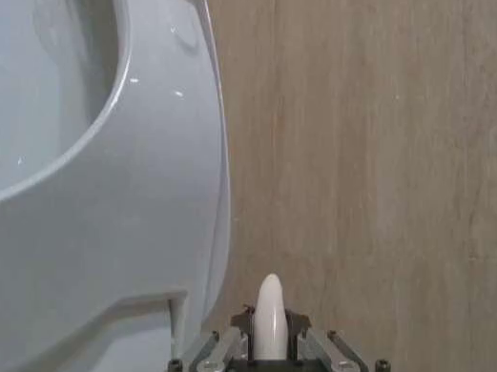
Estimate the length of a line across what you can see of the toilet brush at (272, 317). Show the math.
Physical size ≈ 1.9 cm
Edges: (254, 317), (285, 317)
Size in pixels = 285 - 254 = 31 px
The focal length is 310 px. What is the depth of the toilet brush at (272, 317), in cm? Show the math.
Distance from the camera = focal length * physical size / size in pixels = 310 * 1.9 / 31 = 19.0 cm
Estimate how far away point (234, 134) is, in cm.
62.1
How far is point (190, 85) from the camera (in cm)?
23.6
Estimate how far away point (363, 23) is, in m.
0.481
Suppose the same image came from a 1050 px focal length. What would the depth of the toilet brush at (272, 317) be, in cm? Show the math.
Distance from the camera = focal length * physical size / size in pixels = 1050 * 1.9 / 31 = 64.4 cm
